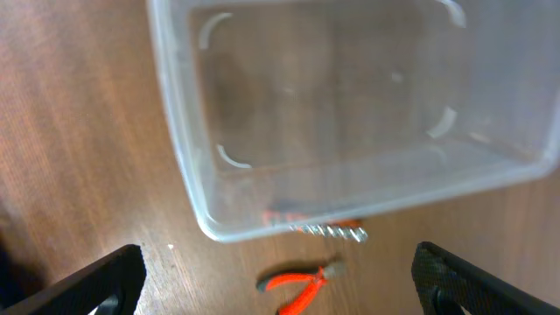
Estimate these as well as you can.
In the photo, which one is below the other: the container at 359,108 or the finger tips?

The finger tips

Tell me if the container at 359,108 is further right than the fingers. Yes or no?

Yes

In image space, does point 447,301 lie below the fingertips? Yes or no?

Yes

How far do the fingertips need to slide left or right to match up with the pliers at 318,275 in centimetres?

Right 4.6 cm

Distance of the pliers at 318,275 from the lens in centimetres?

Roughly 35.1 cm

